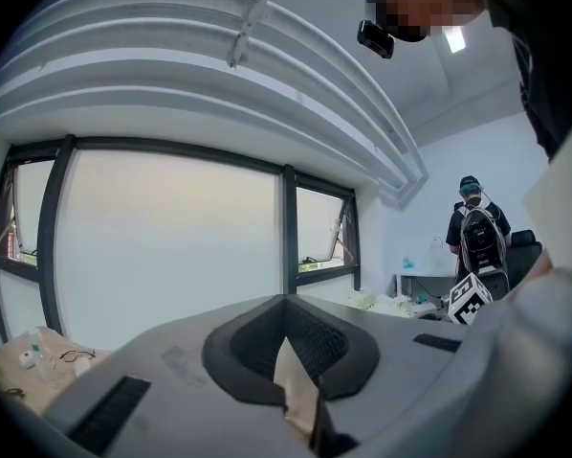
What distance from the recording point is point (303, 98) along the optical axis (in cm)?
72.7

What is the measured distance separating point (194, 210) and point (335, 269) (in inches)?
47.46

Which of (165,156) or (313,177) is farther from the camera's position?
(313,177)

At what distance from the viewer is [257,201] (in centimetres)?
101.2

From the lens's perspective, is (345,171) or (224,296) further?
(345,171)

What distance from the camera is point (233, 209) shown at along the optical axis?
0.911 m

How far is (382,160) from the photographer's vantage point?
1300 millimetres

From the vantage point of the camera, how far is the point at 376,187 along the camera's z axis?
1.346 m

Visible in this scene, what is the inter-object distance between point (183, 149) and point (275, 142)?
58.3 centimetres

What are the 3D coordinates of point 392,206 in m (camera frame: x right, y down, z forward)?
(1.450, -0.297, 1.710)

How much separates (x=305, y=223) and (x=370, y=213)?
71.0 cm

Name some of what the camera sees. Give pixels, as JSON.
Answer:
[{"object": "backpack", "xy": [475, 238]}, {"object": "window", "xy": [319, 227]}]

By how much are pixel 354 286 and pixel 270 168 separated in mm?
1459

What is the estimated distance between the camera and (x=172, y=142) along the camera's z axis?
2.174 ft

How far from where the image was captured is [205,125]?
1.985 ft

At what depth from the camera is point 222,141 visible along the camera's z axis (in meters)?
0.753

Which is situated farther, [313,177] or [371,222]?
[371,222]

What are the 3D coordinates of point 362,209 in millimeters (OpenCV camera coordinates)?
(831, -211, 1476)
